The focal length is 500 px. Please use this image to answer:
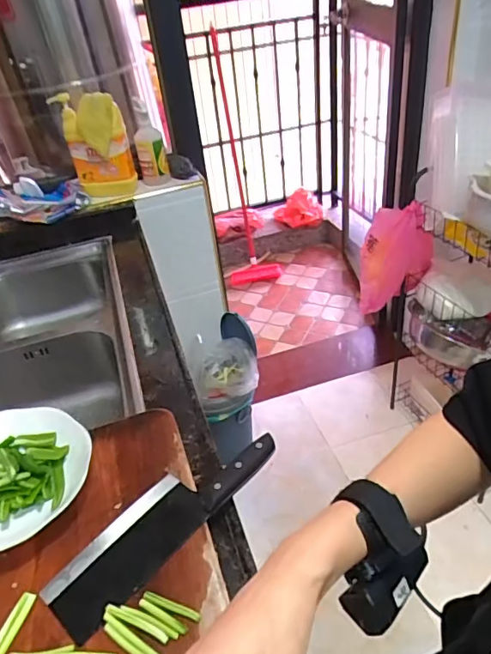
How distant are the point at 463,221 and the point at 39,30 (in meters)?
1.361

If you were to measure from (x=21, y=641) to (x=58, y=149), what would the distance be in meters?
1.598

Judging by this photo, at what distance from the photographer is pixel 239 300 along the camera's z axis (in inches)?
97.40

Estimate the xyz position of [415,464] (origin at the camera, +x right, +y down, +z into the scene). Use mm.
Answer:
(124, 100, 361)

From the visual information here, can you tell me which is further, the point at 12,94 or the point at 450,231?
the point at 12,94

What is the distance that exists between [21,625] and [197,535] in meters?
0.189

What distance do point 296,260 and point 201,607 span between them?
2412mm

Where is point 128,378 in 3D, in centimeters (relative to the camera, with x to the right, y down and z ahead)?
(-20.1, 8.8, 85.6)

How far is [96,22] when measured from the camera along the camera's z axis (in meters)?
1.589

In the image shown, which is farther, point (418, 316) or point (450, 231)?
point (418, 316)

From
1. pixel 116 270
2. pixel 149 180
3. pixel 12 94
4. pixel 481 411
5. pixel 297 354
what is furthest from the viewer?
pixel 297 354

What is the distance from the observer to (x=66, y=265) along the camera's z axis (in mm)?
1261

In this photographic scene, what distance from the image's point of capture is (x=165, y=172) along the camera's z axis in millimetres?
1381

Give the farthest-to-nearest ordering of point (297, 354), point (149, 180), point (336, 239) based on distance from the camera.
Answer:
1. point (336, 239)
2. point (297, 354)
3. point (149, 180)

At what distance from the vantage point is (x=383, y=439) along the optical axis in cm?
165.2

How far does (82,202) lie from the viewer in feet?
4.312

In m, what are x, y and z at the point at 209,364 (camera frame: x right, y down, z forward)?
(-0.114, 0.117, 1.560)

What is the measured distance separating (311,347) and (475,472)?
1.765m

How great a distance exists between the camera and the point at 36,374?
1.014 meters

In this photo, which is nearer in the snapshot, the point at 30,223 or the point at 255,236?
the point at 30,223

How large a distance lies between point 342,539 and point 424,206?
1.188m

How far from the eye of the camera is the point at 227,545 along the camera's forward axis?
0.564 m

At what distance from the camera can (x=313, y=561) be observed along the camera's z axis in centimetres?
31.1
